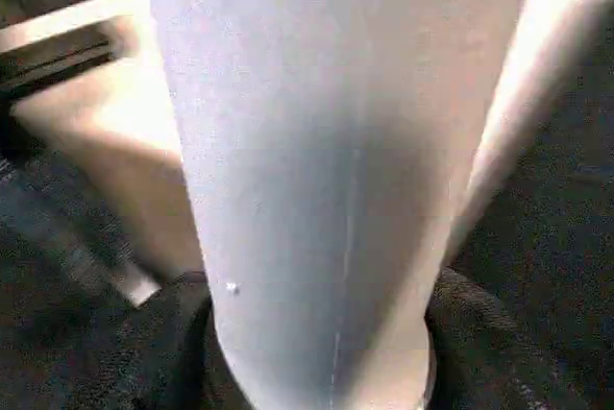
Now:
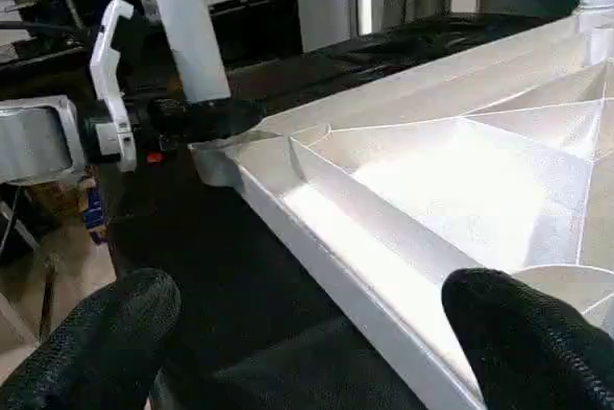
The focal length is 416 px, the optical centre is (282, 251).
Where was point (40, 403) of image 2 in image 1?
on the gripper
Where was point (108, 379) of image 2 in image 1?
on the gripper
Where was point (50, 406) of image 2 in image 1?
on the gripper
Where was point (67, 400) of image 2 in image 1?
on the gripper
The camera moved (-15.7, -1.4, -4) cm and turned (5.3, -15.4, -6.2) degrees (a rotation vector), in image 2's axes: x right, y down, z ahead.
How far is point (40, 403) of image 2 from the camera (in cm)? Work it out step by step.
In image 1: it moves with the camera, so can't triangulate
Estimated depth: about 5.7 cm
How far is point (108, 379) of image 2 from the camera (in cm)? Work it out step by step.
In image 1: it moves with the camera, so can't triangulate
Estimated depth: about 6.8 cm
